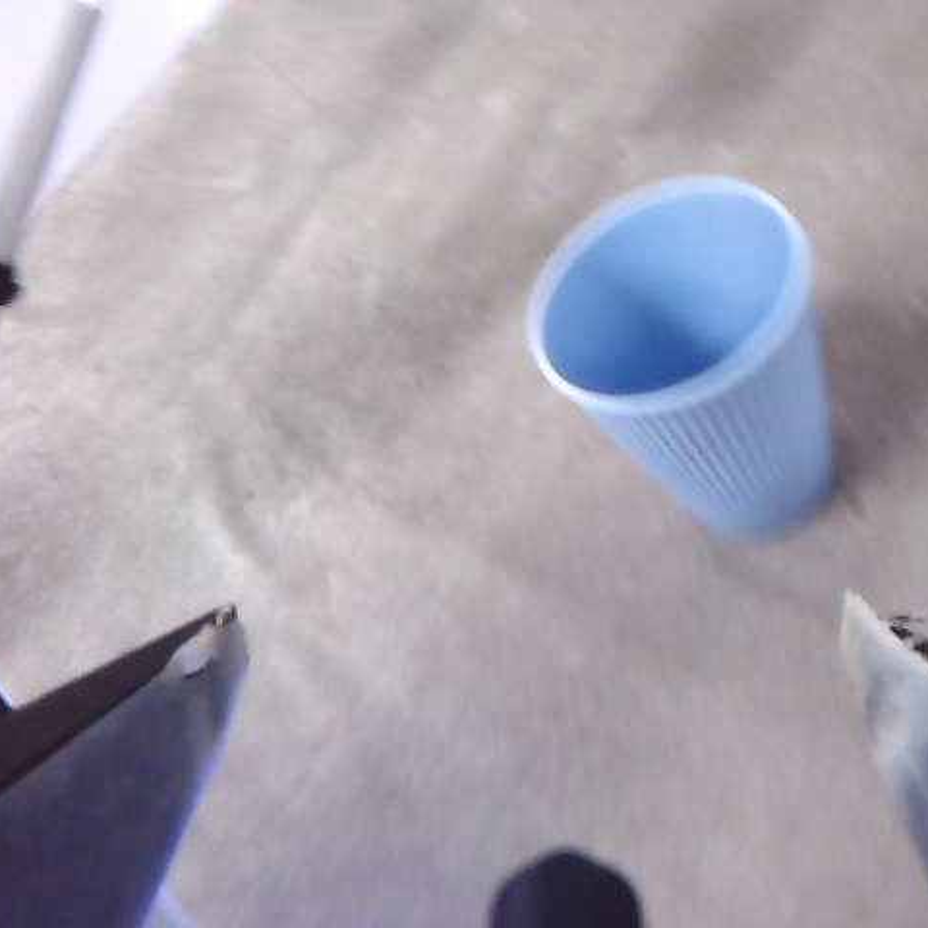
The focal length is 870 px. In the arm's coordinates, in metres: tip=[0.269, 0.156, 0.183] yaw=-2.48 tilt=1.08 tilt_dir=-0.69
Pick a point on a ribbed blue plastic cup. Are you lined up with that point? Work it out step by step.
Ribbed blue plastic cup: at (673, 323)
Spot straight below the gripper: (766, 882)
Gap right in the picture ≈ 0.006 m, ignoring height (the point only appears left of the landing spot because of the viewpoint)
Gap up in the picture ≈ 0.165 m
Picture right, in the arm's axes = (cos(yaw), sin(yaw)) = (cos(-2.48), sin(-2.48)) = (-0.789, -0.614)
Picture up, in the arm's axes = (-sin(yaw), cos(yaw)) = (0.614, -0.789)
Move = gap right × picture right + gap up × picture up = 0.006 × (-0.789, -0.614) + 0.165 × (0.614, -0.789) = (0.097, -0.134) m
Target = tip + move = (0.269, 0.156) + (0.097, -0.134) = (0.366, 0.022) m
Distance to move = √(0.097² + (-0.134)²) = 0.165 m
Lined up (within 0.02 m)? 0.165 ≥ 0.02, so no
